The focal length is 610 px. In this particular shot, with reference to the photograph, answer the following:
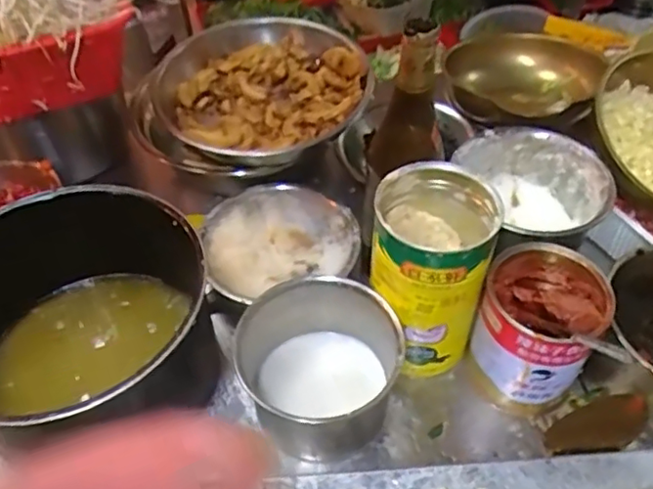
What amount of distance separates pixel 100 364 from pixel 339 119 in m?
0.360

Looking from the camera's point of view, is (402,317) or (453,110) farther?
(453,110)

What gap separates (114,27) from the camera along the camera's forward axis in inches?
23.48

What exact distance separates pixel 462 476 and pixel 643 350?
0.625 feet

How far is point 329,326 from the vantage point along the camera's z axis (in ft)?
1.906

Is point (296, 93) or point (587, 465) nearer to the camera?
point (587, 465)

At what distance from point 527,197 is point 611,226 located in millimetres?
95

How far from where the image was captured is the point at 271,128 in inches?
27.73

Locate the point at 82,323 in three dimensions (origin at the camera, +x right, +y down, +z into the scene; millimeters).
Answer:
(-240, 78, 601)

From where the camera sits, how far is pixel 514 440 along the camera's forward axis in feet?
1.792

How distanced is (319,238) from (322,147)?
121 millimetres

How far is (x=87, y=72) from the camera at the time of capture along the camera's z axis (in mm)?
637

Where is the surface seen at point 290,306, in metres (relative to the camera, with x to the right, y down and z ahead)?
(-0.033, 0.057, 0.560)

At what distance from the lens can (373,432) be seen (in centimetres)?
55.1

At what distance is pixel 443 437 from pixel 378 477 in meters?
0.074

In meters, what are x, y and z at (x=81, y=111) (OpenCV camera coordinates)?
(-0.264, -0.144, 0.656)

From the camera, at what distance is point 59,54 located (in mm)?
576

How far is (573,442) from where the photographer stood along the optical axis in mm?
523

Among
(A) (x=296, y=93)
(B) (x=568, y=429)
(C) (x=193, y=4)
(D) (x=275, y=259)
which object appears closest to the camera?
(B) (x=568, y=429)

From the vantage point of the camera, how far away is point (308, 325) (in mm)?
577

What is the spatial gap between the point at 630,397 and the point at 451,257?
0.193m

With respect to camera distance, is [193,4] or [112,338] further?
[193,4]

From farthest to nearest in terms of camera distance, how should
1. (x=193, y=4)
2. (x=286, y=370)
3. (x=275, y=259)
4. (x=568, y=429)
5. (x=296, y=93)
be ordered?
(x=193, y=4) > (x=296, y=93) > (x=275, y=259) > (x=286, y=370) > (x=568, y=429)
